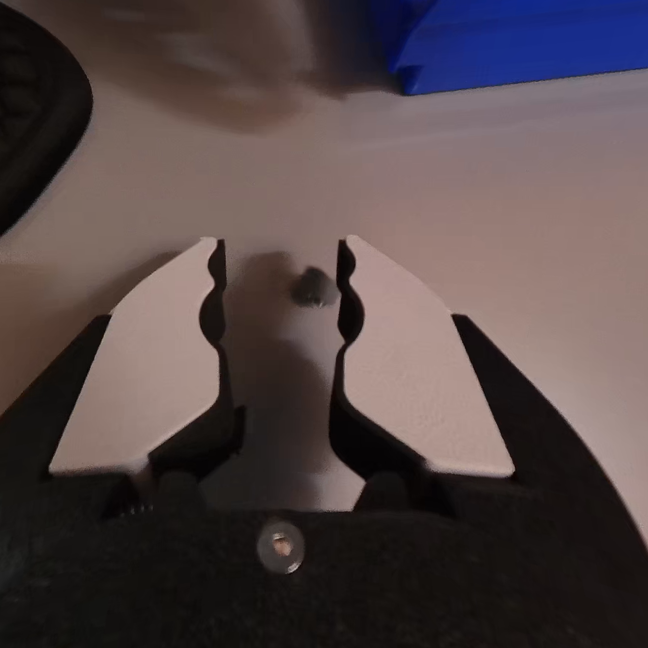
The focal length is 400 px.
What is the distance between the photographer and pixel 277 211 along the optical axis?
0.587ft

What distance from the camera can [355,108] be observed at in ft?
0.632

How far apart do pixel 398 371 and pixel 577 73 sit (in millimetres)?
227

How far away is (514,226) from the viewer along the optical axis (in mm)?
197

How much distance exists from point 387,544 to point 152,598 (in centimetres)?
2.9

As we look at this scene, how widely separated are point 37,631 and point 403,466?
0.169 ft

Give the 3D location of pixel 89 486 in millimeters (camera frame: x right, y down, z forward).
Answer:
(-36, 24, 60)

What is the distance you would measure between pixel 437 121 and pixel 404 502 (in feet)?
0.636

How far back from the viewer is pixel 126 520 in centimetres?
5.4

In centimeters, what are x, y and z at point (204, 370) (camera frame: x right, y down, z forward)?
(-2.4, 0.9, 7.8)

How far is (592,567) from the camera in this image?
0.198 ft

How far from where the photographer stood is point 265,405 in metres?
0.168

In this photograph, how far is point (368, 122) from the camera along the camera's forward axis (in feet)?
0.632

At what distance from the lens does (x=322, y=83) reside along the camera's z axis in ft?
0.628

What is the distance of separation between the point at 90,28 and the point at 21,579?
23.8 cm

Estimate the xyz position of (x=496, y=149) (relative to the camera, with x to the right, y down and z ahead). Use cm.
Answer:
(8.7, -9.1, 20.2)

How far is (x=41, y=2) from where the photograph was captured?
0.561 feet
